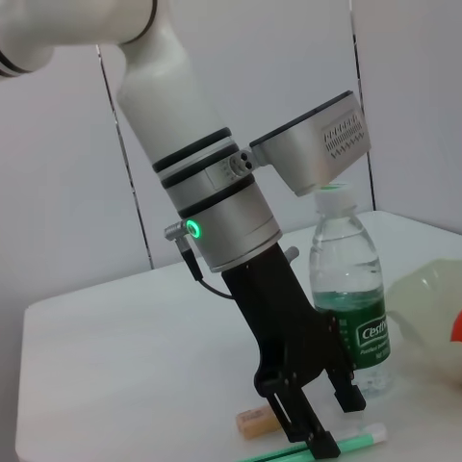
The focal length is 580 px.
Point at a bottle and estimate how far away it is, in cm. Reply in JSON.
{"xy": [349, 289], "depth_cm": 46.1}
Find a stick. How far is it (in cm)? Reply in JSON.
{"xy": [351, 441], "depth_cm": 42.5}
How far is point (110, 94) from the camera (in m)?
0.86
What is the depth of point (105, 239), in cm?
89.8
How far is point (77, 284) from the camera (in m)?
0.90
